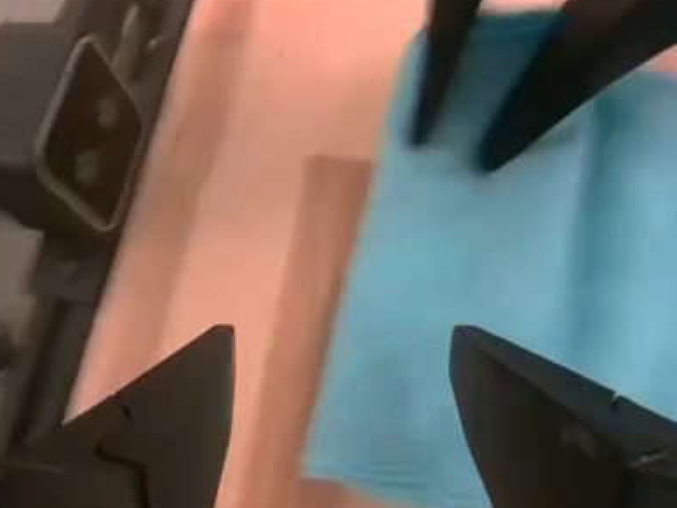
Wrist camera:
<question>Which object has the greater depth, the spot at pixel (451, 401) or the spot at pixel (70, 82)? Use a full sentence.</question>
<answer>Between the spot at pixel (451, 401) and the spot at pixel (70, 82), the one lying at greater depth is the spot at pixel (451, 401).</answer>
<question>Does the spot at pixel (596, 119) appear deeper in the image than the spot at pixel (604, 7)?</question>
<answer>Yes</answer>
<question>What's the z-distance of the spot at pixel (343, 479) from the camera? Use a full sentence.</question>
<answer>Relative to the camera, the spot at pixel (343, 479) sits at a depth of 5.8 inches.</answer>
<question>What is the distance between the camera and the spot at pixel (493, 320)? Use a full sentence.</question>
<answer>The distance between the lens and the spot at pixel (493, 320) is 6.3 inches.</answer>
